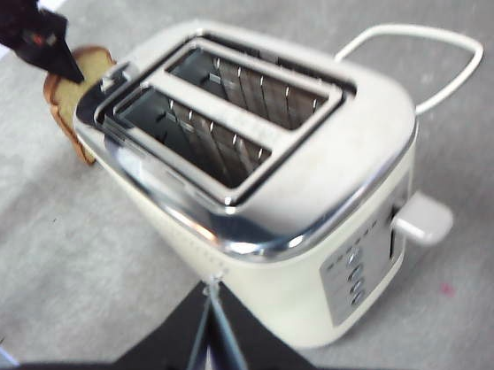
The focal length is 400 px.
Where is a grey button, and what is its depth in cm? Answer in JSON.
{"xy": [358, 296], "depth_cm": 29.0}
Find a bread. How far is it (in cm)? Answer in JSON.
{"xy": [62, 93], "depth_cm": 50.0}
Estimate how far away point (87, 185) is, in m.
0.55
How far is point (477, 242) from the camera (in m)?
0.35
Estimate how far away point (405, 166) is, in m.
0.23
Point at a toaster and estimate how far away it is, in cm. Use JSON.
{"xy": [262, 150], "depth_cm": 24.3}
